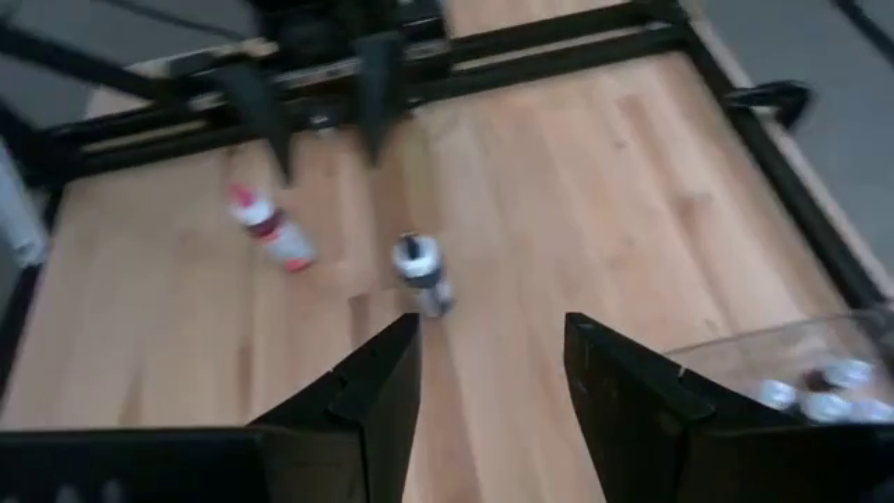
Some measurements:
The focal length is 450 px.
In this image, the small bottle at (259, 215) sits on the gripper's left.
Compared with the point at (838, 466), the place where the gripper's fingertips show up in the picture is higher.
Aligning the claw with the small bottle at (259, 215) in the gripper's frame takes 17cm to the left and 4cm down.
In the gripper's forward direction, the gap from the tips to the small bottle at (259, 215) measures 25cm.
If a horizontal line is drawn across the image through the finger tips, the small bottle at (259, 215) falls above it.
